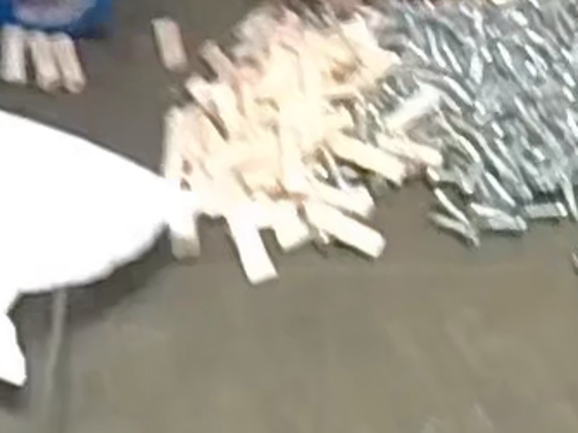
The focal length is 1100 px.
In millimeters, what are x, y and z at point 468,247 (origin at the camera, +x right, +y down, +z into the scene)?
(52, 9, 320)

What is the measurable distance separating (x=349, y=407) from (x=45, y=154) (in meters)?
0.104

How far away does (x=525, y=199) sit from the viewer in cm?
32.5

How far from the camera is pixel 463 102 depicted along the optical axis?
0.339 m

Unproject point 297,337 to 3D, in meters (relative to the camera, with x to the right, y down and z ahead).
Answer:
(0.003, 0.033, 0.307)

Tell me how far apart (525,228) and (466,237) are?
0.017 meters

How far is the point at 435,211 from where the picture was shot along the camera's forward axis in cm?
32.5

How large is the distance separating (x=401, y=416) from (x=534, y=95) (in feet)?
0.361

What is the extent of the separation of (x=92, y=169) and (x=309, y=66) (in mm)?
80

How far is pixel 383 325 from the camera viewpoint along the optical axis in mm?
307

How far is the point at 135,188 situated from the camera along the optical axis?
0.300 metres

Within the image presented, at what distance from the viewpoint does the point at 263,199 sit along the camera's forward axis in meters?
0.327

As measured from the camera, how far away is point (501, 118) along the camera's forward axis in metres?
0.336

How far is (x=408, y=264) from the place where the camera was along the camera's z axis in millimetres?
317

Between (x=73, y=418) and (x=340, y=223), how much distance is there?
0.088 m

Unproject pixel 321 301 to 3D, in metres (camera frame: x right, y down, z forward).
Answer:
(0.010, 0.023, 0.312)

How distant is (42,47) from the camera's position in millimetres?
364
